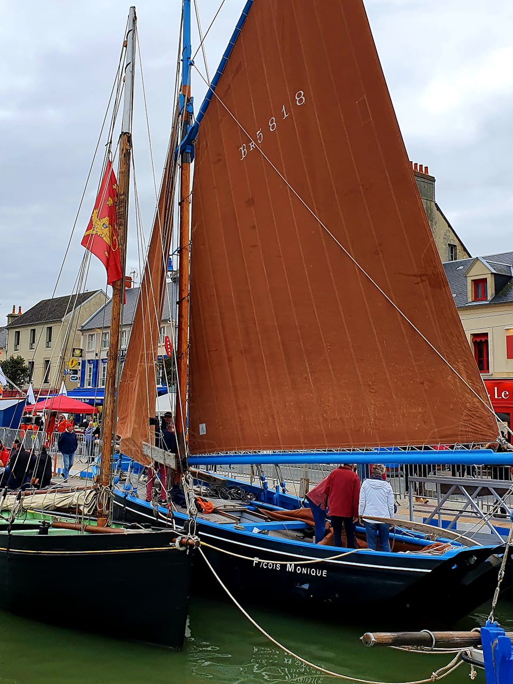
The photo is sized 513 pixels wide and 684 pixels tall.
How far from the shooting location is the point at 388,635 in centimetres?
581

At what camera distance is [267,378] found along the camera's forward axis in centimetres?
1150

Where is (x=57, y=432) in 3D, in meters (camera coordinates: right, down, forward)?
(-8.47, 3.82, 30.42)

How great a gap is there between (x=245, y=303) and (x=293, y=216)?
1.65 metres

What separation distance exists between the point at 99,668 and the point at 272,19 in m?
9.82

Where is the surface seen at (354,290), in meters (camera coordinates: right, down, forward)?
(1.43, -0.77, 10.54)

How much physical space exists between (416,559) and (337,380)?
268cm

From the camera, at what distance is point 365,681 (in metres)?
7.27

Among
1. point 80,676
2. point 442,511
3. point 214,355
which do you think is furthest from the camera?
point 442,511

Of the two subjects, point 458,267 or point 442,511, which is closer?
point 442,511

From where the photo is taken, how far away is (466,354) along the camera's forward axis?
390 inches

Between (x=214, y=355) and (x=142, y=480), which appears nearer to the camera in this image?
(x=214, y=355)

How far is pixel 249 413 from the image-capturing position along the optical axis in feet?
38.5

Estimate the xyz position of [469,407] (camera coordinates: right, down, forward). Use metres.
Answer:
(2.82, 0.85, 9.74)

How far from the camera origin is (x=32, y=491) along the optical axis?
494 inches

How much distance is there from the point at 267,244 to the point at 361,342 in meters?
2.28

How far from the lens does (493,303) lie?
29.8 meters

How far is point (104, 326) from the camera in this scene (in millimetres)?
50553

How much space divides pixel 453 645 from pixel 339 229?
5.64 metres

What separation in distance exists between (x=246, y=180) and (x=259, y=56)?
81.6 inches

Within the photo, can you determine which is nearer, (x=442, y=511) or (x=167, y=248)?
(x=167, y=248)

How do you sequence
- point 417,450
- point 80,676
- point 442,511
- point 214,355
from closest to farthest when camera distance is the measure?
point 80,676
point 417,450
point 214,355
point 442,511

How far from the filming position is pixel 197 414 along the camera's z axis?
1255 cm
